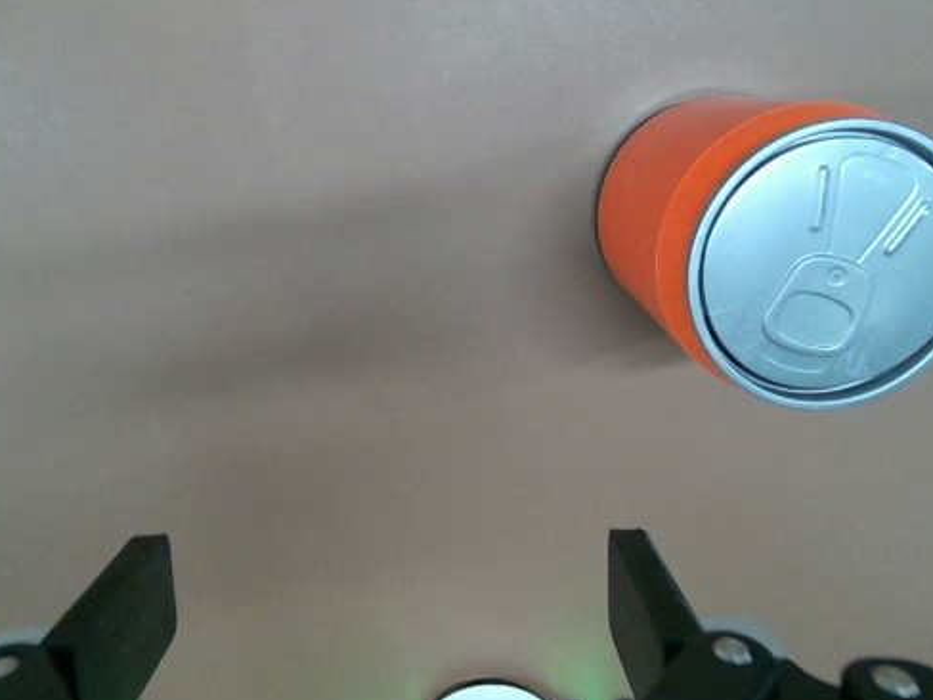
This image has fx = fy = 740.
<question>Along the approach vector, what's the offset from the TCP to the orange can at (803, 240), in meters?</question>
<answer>Around 0.276 m</answer>
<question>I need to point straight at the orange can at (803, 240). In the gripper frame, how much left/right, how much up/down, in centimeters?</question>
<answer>22.8 cm to the right; 4.7 cm up</answer>
